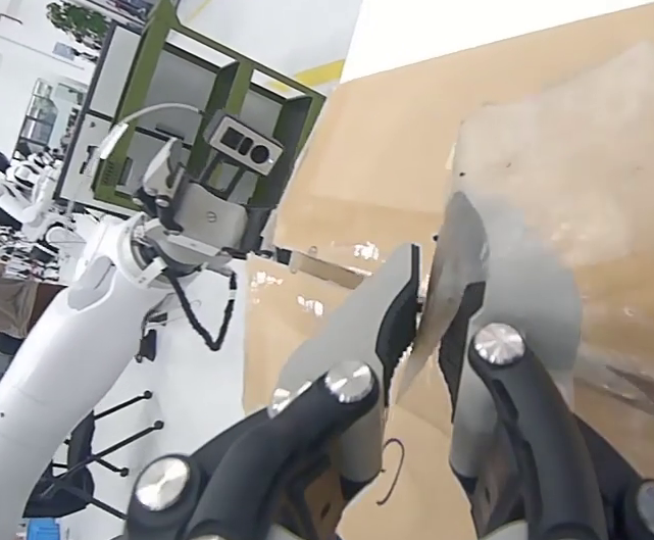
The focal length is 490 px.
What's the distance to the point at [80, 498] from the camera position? It's 294.9 centimetres away.
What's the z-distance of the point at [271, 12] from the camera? Close to 297.4 centimetres.
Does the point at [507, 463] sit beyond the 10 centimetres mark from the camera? no
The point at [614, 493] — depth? It's about 7.0 centimetres away.
